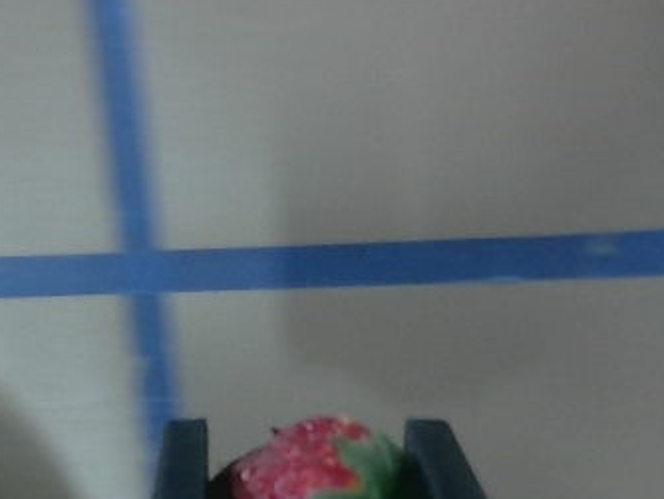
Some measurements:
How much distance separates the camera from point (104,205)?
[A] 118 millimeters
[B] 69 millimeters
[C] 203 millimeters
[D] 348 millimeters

[C] 203 millimeters

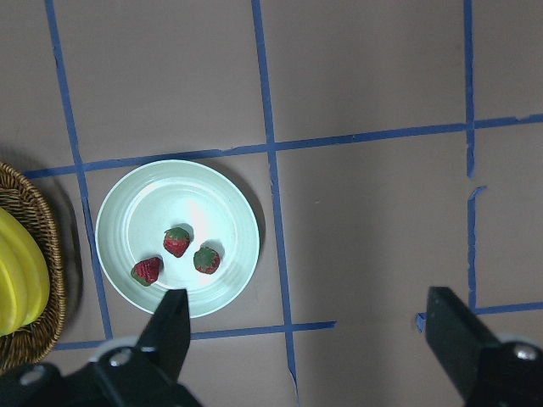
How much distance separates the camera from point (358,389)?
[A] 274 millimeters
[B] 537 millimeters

[B] 537 millimeters

